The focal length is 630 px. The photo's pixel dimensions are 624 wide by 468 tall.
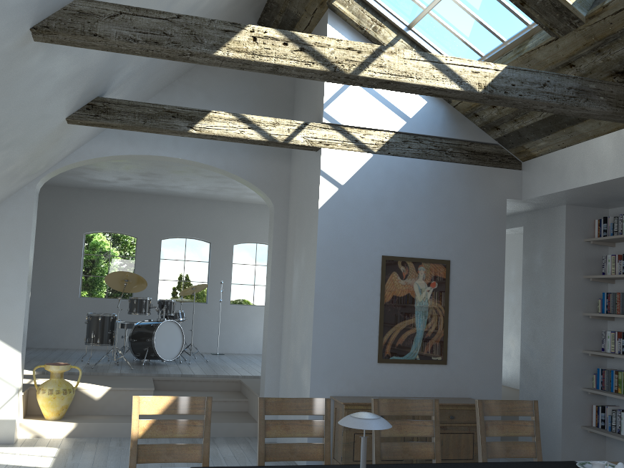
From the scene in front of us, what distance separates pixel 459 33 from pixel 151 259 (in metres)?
7.71

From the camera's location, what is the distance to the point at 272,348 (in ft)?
23.5

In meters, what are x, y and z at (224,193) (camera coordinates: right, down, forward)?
(-1.58, -0.73, 11.46)

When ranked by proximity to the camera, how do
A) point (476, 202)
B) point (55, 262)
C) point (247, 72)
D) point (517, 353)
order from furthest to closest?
point (55, 262) → point (517, 353) → point (247, 72) → point (476, 202)

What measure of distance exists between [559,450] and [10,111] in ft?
19.9

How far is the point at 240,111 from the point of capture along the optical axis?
288 inches

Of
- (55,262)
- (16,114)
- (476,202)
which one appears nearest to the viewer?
(16,114)

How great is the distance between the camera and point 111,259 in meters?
11.8

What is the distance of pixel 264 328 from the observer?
7363 mm

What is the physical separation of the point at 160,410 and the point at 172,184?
750 cm

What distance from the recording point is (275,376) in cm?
715

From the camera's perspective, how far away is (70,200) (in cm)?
1160

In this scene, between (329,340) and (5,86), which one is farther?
(329,340)

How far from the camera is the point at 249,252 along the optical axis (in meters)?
12.5

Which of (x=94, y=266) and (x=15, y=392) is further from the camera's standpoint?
(x=94, y=266)

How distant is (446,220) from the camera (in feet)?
21.2

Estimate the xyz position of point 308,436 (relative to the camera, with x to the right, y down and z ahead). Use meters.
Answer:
(-0.02, 1.26, 3.90)

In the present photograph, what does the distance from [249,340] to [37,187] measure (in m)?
6.33

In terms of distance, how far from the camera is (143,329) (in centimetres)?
962

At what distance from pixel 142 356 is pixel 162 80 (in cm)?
466

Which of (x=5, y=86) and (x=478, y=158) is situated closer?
(x=5, y=86)

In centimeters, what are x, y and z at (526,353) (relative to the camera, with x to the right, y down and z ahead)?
(247, 138, 732)

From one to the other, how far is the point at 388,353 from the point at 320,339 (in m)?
0.71
